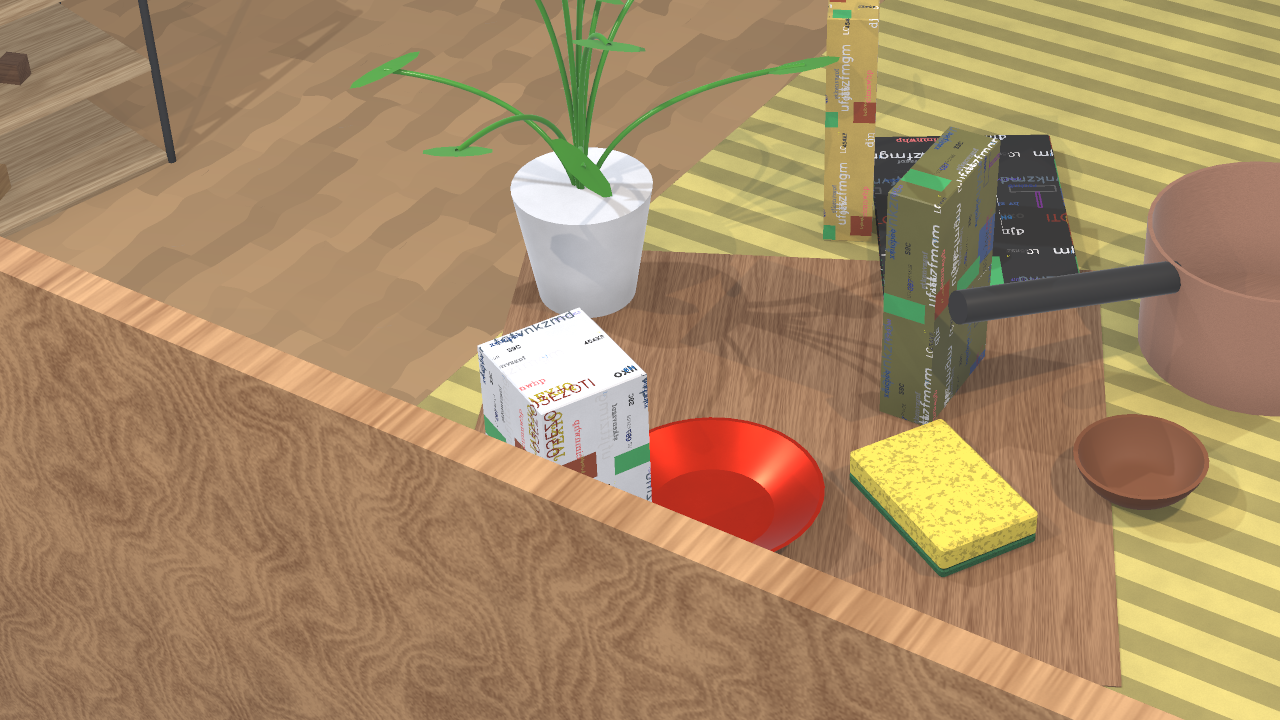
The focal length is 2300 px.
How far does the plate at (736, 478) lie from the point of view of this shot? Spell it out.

one hundred fifty centimetres

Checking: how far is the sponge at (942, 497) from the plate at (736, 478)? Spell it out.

fourteen centimetres

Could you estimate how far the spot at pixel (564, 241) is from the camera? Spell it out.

one hundred fifty-nine centimetres

